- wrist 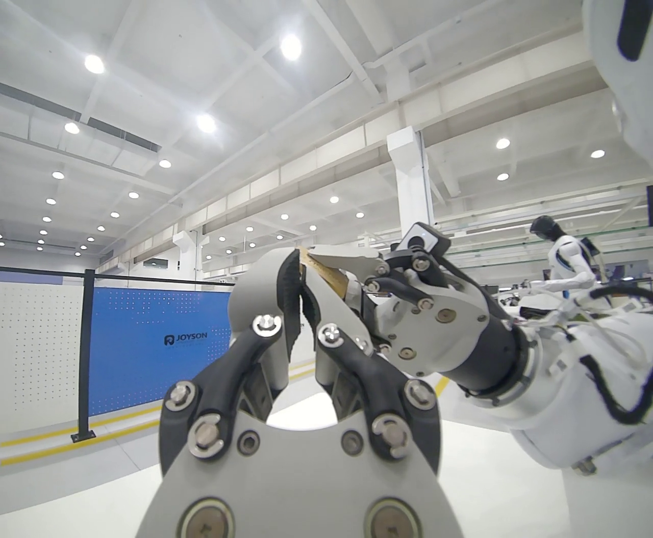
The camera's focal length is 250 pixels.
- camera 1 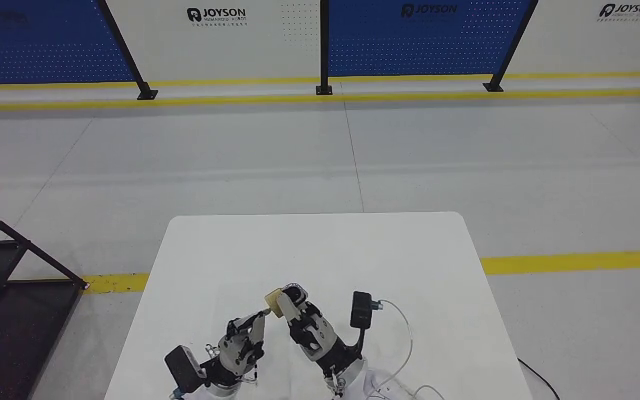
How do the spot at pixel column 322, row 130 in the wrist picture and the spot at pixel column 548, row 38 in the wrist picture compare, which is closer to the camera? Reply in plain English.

Closer: the spot at pixel column 548, row 38 in the wrist picture

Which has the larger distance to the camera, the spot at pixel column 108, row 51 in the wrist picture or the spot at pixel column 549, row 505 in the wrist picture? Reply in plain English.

Looks like the spot at pixel column 108, row 51 in the wrist picture.

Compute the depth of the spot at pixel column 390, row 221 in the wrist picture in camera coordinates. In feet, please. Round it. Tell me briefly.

Somewhere near 19 feet.

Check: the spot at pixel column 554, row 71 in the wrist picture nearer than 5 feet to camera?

No

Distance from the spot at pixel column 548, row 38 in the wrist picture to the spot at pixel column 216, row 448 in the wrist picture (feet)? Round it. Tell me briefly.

Estimated: 14 feet.

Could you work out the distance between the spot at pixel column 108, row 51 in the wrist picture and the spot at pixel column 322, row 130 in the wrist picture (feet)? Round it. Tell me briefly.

Around 10 feet.

